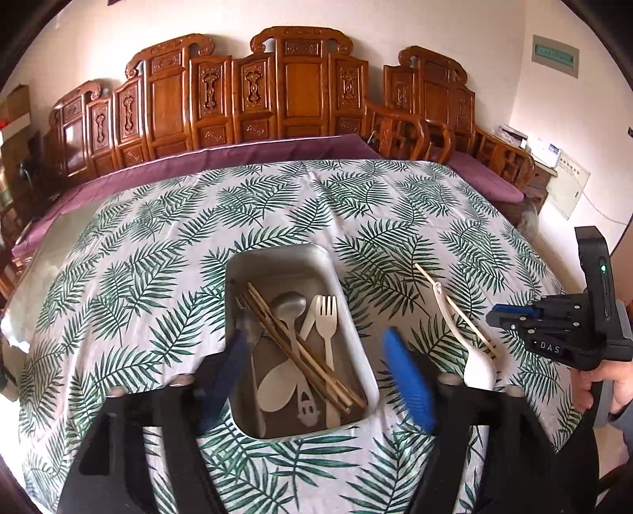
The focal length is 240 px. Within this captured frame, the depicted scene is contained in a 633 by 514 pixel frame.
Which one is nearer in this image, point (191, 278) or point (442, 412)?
point (442, 412)

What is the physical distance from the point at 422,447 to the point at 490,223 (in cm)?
53.0

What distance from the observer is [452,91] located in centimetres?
105.1

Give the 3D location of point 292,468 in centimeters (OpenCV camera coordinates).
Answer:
(-2.2, 18.7, 17.1)

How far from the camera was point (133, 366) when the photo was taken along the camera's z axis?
0.221 metres

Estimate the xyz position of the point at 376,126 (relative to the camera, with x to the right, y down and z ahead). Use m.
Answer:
(0.298, -0.704, 1.029)

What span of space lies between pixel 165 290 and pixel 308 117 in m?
1.137

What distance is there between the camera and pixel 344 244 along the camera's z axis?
38.4cm

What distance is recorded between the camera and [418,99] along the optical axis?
1.081 metres

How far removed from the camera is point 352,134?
1157mm

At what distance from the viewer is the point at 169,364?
0.232 m

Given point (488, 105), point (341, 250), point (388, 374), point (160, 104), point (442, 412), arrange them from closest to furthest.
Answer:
1. point (442, 412)
2. point (388, 374)
3. point (341, 250)
4. point (160, 104)
5. point (488, 105)

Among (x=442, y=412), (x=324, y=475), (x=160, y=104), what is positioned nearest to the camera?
(x=442, y=412)

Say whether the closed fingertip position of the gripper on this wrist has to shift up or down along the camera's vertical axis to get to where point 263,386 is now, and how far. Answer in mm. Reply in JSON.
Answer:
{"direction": "down", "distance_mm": 79}

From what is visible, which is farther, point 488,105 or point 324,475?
point 488,105

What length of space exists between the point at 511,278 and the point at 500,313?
231 millimetres

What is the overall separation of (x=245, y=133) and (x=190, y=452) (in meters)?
1.304

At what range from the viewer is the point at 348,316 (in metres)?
0.233

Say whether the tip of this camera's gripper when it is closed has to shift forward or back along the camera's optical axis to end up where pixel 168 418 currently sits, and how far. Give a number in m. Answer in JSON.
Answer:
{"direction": "back", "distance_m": 0.075}

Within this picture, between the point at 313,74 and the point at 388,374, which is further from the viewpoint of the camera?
the point at 313,74

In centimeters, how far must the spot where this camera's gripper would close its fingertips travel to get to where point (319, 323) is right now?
15.0

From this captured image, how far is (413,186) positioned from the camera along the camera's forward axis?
559 mm

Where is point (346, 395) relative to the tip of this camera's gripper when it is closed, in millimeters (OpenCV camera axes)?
(30, 87, 82)

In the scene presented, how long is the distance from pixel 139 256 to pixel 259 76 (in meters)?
1.096

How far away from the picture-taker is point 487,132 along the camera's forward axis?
44.09 inches

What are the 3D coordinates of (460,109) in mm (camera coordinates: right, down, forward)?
(946, -1044, 1126)

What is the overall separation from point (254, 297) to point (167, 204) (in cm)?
35.9
